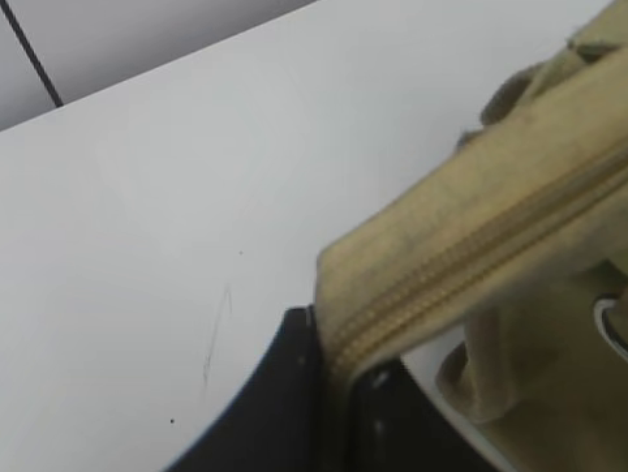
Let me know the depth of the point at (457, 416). 28.2 centimeters
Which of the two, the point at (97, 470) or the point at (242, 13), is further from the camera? The point at (242, 13)
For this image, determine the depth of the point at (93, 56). 45.7 centimeters
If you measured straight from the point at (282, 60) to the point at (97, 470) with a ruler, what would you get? 28.4 centimeters
